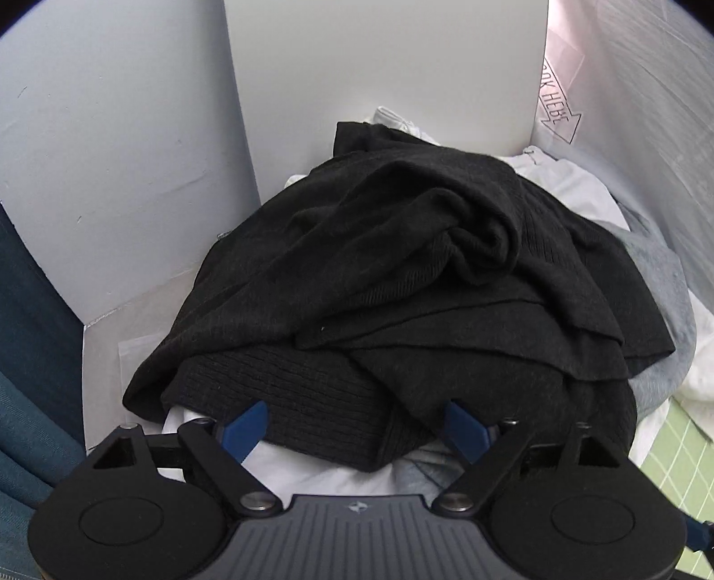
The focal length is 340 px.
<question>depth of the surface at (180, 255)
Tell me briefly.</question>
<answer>Approximately 12.7 in.</answer>
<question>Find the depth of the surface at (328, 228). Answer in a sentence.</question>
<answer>The surface at (328, 228) sits about 7.0 in away.</answer>
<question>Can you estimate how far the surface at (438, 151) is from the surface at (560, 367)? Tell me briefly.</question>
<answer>About 5.8 in apart.</answer>
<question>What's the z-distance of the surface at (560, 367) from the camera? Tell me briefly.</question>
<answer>About 6.1 in from the camera.</answer>
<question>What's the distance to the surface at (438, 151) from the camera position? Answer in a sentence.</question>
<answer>The depth is 7.7 in.</answer>
